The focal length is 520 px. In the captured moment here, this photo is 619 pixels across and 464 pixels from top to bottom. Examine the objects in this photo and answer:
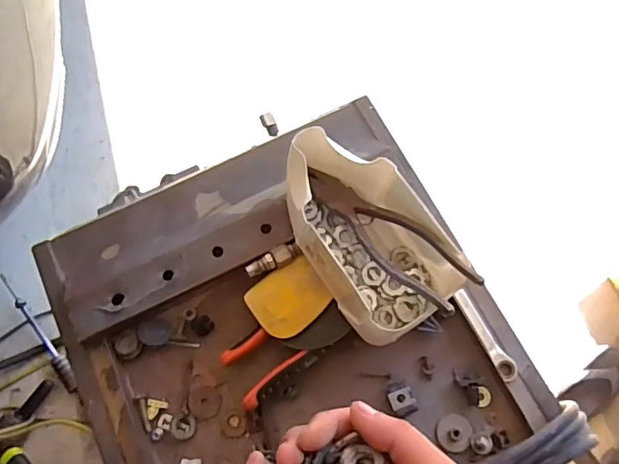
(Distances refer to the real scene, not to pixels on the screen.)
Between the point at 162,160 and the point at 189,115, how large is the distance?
181mm

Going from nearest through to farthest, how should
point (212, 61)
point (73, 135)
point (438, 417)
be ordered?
1. point (438, 417)
2. point (73, 135)
3. point (212, 61)

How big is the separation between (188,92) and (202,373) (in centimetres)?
142.7

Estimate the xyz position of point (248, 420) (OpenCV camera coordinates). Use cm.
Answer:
(-5.5, 16.8, 46.2)

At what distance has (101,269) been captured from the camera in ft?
1.69

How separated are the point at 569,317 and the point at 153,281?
4.264 feet

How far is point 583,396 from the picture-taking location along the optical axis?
1284 millimetres

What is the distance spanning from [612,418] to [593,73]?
96.2 centimetres

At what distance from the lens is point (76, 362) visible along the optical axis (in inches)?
18.78

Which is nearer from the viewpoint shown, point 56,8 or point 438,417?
point 438,417

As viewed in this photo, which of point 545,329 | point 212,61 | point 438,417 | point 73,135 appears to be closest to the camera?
point 438,417

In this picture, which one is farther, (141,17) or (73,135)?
(141,17)

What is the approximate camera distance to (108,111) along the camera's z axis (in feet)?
5.46

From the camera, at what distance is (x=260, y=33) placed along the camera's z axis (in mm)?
1832

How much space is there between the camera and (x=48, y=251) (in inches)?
20.50

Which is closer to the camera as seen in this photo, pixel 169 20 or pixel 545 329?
pixel 545 329

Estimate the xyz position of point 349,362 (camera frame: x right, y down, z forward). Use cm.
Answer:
(3.7, 11.9, 47.6)

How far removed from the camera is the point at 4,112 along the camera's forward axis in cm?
125.4

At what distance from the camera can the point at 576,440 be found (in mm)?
447

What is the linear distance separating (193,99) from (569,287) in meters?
1.29

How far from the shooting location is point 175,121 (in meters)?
1.69

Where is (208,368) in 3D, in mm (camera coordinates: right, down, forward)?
(-93, 126, 478)

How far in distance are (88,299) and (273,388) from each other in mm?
186
